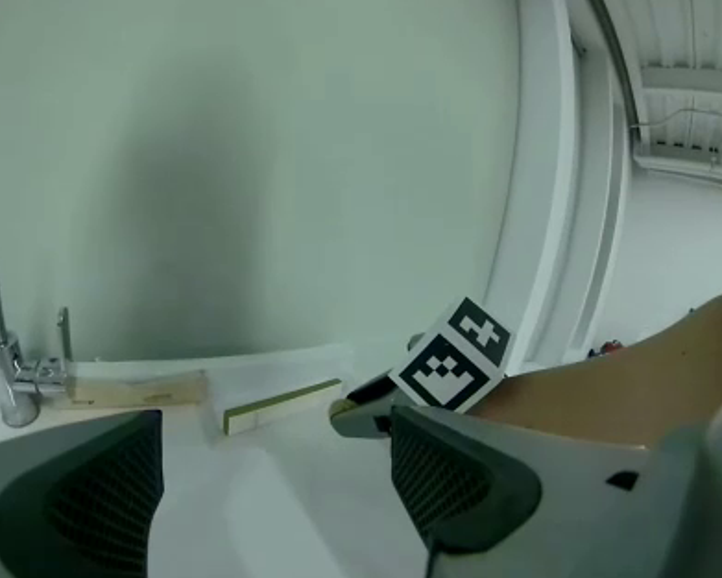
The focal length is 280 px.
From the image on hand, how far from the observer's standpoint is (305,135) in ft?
1.55

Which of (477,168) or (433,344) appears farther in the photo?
(477,168)

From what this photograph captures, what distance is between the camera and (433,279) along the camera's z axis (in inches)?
33.13

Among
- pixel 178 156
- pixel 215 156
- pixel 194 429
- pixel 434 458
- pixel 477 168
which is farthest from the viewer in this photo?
pixel 477 168

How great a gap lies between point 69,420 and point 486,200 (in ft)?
3.73

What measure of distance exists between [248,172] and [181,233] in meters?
0.16

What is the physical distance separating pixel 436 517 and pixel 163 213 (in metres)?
0.48

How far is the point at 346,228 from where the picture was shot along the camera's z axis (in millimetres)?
592

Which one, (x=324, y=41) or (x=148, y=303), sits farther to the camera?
(x=324, y=41)

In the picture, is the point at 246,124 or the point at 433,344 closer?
the point at 433,344

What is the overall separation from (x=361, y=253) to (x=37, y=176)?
0.63 meters

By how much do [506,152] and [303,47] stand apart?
32.32 inches

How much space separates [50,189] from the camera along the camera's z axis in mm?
236

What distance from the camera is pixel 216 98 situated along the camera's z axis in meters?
0.36

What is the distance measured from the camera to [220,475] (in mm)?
256

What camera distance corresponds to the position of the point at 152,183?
337 millimetres

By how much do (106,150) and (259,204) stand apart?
271 mm

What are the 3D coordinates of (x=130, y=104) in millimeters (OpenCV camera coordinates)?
(-332, -284, 276)

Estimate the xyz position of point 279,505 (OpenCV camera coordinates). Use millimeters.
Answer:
(-73, 230, 246)

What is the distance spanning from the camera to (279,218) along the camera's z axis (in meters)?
0.49

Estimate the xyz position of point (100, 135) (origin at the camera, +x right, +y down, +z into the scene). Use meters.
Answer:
(-0.372, -0.231, 0.263)

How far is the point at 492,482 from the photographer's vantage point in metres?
0.05

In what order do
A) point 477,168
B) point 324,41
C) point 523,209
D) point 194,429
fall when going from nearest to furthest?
point 194,429 < point 324,41 < point 477,168 < point 523,209
